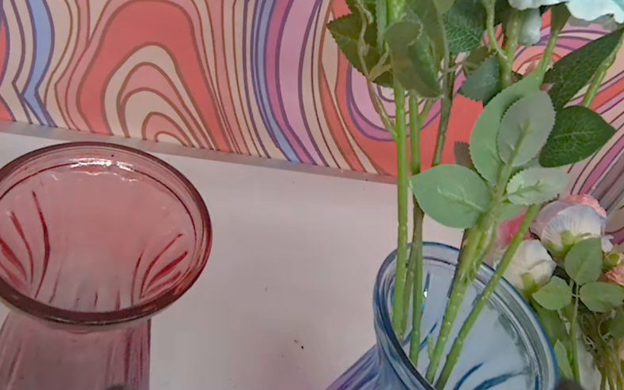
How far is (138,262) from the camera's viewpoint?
29.0 cm

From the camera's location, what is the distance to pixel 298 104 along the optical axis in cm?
66.2

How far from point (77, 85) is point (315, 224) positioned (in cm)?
29.9

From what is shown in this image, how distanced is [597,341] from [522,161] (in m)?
0.46

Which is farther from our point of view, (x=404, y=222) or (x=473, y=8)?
(x=404, y=222)

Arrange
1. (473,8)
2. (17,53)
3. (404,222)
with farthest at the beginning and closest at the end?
1. (17,53)
2. (404,222)
3. (473,8)

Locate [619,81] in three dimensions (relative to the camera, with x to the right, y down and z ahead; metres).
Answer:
(0.454, -0.157, 0.751)

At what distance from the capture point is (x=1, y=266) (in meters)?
0.23

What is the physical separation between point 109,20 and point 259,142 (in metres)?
0.23

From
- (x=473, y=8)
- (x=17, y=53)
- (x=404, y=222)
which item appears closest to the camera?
(x=473, y=8)

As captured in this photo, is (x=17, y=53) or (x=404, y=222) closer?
(x=404, y=222)

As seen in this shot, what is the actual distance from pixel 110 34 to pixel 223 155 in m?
0.19

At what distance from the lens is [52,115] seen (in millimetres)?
597

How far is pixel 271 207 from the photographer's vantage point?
2.024 ft

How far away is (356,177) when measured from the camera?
0.73 meters

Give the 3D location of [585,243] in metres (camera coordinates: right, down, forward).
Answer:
(0.324, 0.051, 0.629)

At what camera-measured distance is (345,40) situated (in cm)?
25.2

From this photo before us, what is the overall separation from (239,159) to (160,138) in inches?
3.89

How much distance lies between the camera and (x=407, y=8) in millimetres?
228

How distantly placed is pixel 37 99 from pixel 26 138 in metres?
0.04

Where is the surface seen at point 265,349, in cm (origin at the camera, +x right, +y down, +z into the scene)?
(-3.9, 12.3, 49.3)

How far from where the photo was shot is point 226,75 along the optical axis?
613 mm
